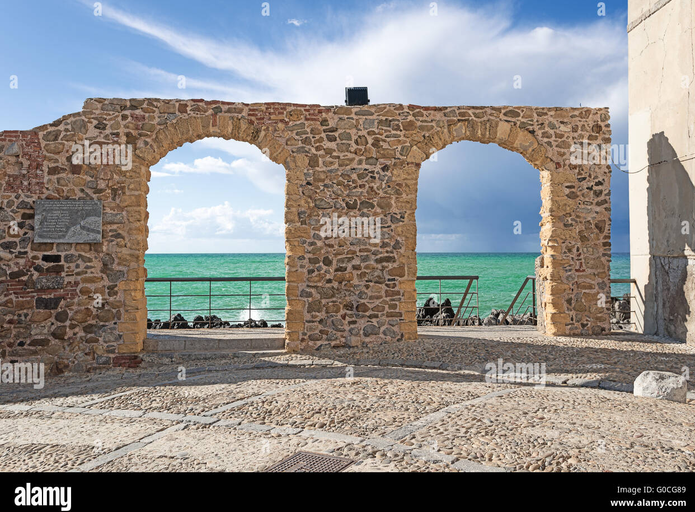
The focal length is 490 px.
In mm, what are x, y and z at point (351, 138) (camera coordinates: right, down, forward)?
(67, -1855, 7750)

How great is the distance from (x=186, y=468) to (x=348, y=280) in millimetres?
4821

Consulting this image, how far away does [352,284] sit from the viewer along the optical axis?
7.66 m

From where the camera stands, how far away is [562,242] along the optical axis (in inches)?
325

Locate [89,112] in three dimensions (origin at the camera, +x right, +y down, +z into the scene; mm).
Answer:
(-3883, -2165, 7408)

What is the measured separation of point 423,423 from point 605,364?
368cm

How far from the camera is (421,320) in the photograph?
1102 cm

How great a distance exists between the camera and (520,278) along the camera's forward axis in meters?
38.6

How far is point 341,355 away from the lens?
7222 millimetres

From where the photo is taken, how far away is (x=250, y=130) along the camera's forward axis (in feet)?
24.9

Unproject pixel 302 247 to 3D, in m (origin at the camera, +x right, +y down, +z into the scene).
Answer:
(-0.70, -0.13, 7.60)

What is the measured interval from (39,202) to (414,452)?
6668mm

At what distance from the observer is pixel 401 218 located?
778 cm

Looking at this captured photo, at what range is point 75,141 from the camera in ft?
24.1

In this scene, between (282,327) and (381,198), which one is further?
(282,327)

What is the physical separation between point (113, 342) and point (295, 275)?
2843 millimetres

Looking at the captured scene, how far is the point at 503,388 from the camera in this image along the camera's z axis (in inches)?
205

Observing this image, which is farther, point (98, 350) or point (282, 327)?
point (282, 327)

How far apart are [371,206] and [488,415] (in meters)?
4.34
